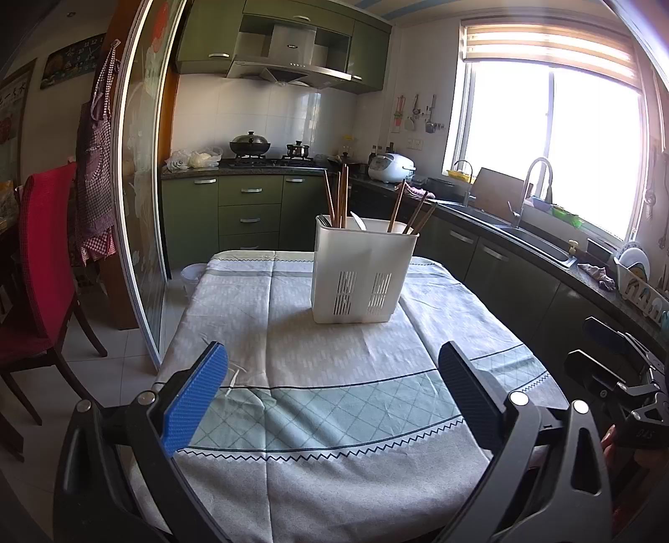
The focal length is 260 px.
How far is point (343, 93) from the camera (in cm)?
212.9
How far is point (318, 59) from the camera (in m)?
1.806
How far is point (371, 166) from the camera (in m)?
1.726
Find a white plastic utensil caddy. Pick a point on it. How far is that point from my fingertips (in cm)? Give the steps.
Where the fingertips would meet: at (331, 340), depth ~ 13.1 cm
White plastic utensil caddy: at (361, 268), depth ~ 36.8 cm
Ahead = object depth - fingertip depth = 36.8 - 13.1 = 23.7 cm
Right of the fingertips ~ 4.1 cm
Down from the fingertips ~ -4.2 cm
Distance = sqrt(ahead**2 + right**2 + down**2) = sqrt(23.7**2 + 4.1**2 + (-4.2)**2) = 24.4 cm
